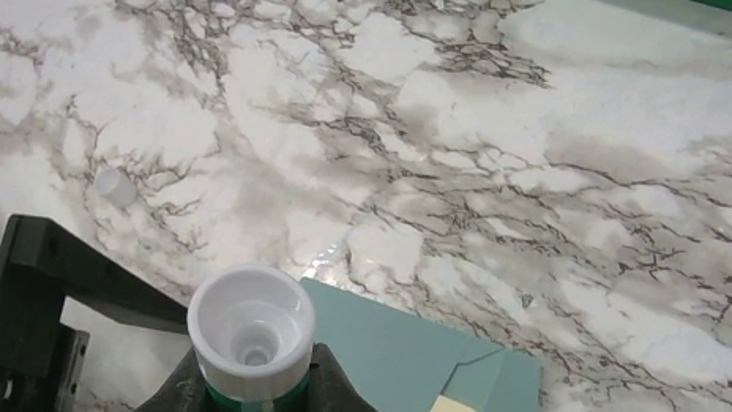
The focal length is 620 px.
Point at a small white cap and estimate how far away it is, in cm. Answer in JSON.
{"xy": [251, 321], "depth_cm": 9.8}
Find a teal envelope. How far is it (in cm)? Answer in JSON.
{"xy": [403, 360], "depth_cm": 29.3}
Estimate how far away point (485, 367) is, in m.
0.277
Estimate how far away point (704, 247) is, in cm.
26.1
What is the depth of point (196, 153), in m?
0.398
